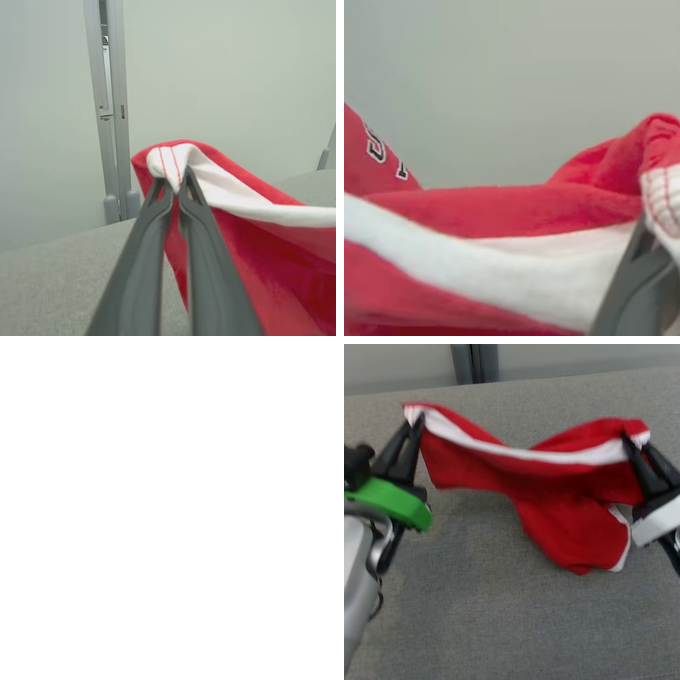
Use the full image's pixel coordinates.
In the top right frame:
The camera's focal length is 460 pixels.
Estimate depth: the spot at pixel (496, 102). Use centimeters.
88.9 centimeters.
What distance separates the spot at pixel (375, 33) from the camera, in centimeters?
99.3 centimeters.
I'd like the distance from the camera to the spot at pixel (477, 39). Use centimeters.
85.0 centimeters.
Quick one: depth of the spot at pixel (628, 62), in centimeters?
68.9 centimeters.
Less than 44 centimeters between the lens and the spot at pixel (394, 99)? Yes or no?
No.
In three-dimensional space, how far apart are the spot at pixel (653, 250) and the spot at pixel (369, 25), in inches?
39.3 inches.
